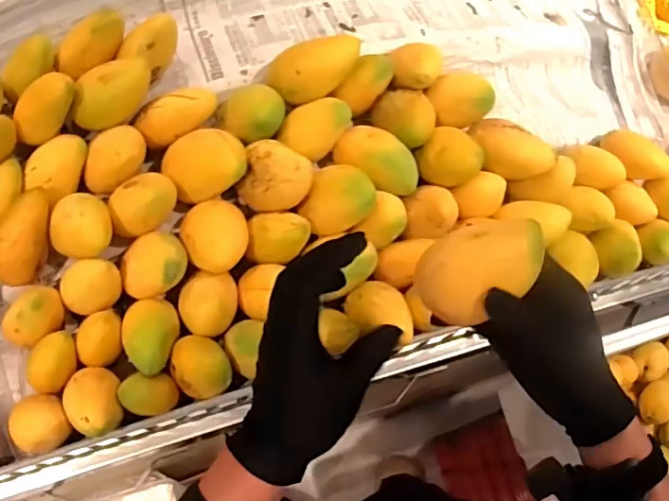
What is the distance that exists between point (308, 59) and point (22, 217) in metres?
0.331

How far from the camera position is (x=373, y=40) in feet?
2.310

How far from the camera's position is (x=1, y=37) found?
608 millimetres

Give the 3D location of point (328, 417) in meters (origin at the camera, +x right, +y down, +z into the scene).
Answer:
(-0.004, 0.107, 0.365)

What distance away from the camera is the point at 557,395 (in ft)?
1.270

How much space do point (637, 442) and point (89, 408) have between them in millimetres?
472

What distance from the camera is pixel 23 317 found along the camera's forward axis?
536 mm

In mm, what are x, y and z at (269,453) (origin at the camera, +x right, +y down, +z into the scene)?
(-44, 133, 369)

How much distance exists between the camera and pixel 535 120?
29.39 inches

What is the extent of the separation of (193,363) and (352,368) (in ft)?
0.768

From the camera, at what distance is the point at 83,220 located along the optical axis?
0.533m

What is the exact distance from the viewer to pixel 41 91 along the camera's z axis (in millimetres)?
538

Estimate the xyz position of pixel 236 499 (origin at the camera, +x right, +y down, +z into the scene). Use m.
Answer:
(-0.067, 0.165, 0.364)

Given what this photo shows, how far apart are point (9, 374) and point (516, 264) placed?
0.564m

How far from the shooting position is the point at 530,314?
1.285 feet

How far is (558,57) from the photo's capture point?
0.769 meters
